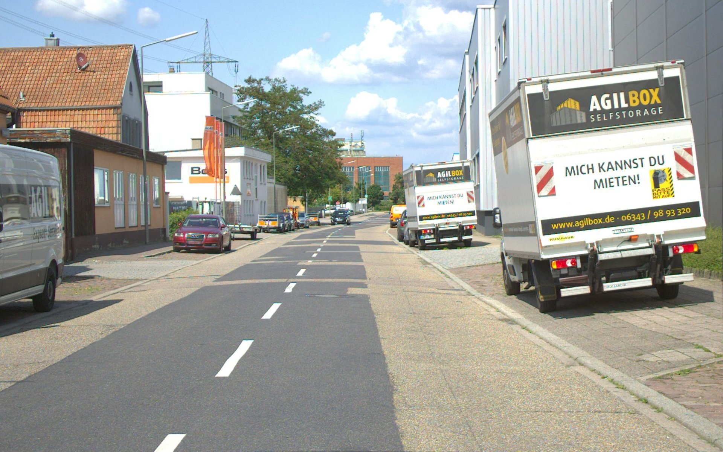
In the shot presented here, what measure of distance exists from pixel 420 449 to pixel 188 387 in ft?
11.1

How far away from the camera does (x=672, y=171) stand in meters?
17.2

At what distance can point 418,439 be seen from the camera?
8617 millimetres

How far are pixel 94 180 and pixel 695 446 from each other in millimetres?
35843

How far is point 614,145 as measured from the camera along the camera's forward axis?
17266mm

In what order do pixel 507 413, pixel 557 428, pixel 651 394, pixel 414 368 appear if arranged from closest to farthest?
pixel 557 428 < pixel 507 413 < pixel 651 394 < pixel 414 368

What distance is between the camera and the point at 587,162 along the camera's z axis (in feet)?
56.6

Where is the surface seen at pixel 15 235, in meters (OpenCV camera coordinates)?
(-4.69, 0.20, 17.62)

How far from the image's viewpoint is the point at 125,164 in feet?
160

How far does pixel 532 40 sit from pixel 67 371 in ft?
130

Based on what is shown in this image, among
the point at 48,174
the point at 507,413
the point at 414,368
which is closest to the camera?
the point at 507,413

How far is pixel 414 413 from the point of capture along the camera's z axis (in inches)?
380

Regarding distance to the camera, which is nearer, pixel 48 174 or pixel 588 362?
pixel 588 362

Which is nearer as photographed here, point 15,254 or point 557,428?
point 557,428

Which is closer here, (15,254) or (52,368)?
(52,368)

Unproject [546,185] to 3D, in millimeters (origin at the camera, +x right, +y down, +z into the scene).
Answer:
(2533, -482, 17389)

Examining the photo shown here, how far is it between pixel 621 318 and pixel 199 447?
33.0 ft

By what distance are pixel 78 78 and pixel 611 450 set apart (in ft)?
203

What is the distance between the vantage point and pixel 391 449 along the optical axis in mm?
8195

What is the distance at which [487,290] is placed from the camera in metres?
25.7

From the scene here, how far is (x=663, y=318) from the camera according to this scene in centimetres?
1676

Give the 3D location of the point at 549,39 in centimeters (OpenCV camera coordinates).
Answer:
(740, -699, 4998)

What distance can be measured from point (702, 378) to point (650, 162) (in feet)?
20.1
